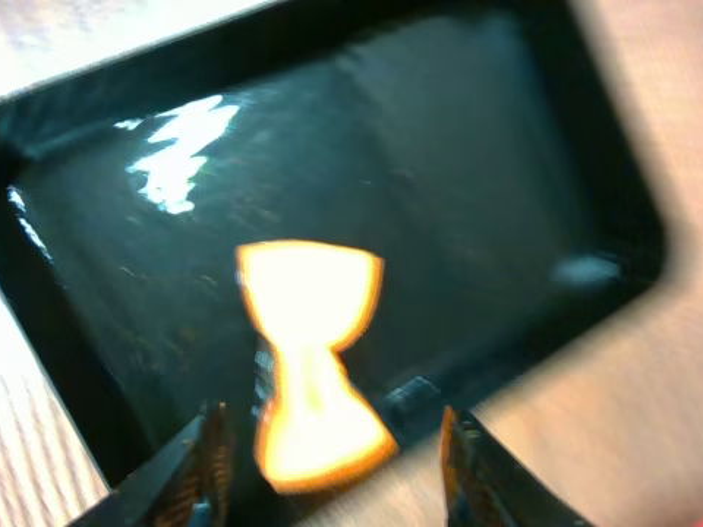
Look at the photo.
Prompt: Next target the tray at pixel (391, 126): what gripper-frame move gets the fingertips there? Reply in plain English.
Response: Move the gripper 1.1 inches right, 1.2 inches up and 6.9 inches forward.

